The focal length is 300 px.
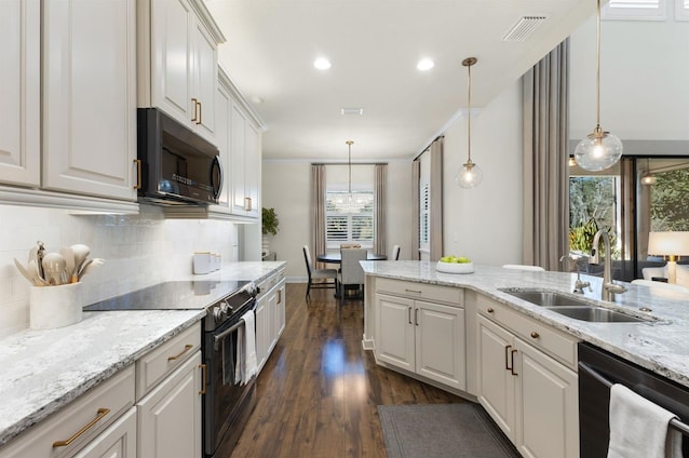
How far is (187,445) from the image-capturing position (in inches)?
52.2

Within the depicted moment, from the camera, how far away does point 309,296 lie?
579cm

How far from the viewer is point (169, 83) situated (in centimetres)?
154

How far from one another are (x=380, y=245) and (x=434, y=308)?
15.5ft

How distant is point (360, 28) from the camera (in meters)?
2.43

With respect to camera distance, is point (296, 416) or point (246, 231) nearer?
point (296, 416)

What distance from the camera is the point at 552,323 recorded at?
4.39 feet

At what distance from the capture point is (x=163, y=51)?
4.93 feet

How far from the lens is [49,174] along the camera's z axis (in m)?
0.96

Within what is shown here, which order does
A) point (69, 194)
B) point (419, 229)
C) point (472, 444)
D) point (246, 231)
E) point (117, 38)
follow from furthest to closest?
point (419, 229) → point (246, 231) → point (472, 444) → point (117, 38) → point (69, 194)

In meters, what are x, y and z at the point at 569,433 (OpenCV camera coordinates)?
(0.95, 0.86, 1.26)

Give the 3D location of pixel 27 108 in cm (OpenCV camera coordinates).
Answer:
(-95, -36, 90)

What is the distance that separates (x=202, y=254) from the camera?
8.69ft

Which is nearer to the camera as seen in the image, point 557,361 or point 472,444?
point 557,361

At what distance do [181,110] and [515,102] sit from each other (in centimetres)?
412

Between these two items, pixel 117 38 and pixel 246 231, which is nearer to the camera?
pixel 117 38

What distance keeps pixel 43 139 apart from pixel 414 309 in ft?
7.82

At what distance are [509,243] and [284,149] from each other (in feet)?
15.0

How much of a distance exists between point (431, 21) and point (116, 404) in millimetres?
2938

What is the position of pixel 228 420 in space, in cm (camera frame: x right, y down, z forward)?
(-66, 109, 170)

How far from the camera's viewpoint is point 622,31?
4446 millimetres

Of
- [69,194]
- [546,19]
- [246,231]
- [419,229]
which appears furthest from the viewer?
[419,229]

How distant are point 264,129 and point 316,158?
10.5 feet
